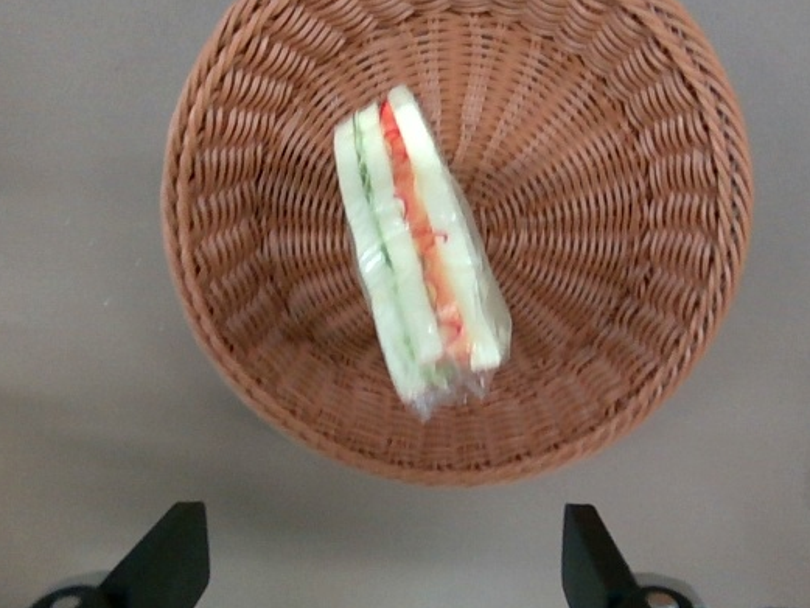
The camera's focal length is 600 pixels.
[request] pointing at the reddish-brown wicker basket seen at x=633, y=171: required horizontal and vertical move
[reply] Right by 12.1 centimeters, then up by 10.4 centimeters
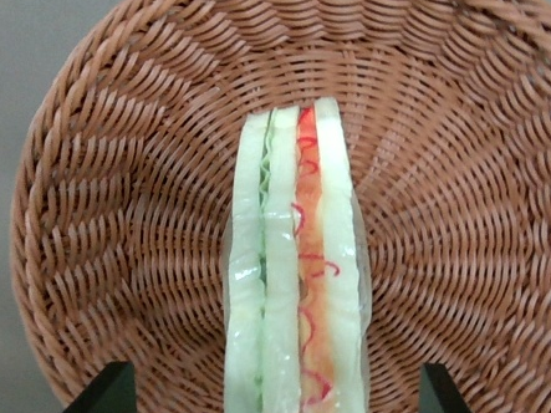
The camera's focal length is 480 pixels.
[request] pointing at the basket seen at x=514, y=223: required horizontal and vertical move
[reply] Right by 11.8 centimeters, then up by 3.3 centimeters
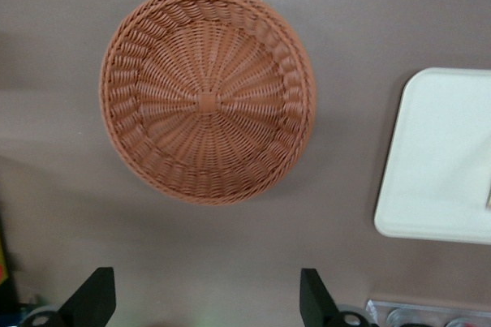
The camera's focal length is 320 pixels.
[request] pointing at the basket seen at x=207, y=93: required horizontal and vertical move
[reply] Left by 2.4 centimeters, then up by 11.5 centimeters
